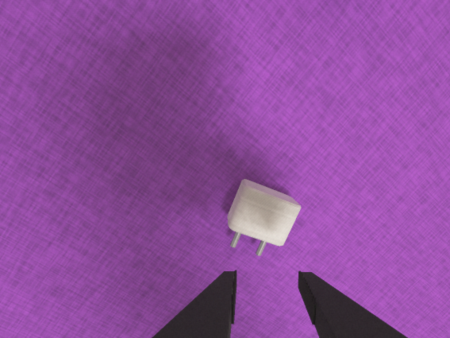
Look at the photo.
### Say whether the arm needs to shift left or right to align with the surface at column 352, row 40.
Right.

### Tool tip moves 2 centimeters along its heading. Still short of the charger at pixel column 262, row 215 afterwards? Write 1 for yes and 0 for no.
1

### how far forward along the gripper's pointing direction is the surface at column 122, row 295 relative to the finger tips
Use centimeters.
6.2 centimeters along the approach axis.

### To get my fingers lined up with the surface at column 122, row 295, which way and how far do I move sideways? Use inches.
Just about 4.0 inches left.

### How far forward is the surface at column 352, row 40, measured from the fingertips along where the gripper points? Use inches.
About 2.5 inches.

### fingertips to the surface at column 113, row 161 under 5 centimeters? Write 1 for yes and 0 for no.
0

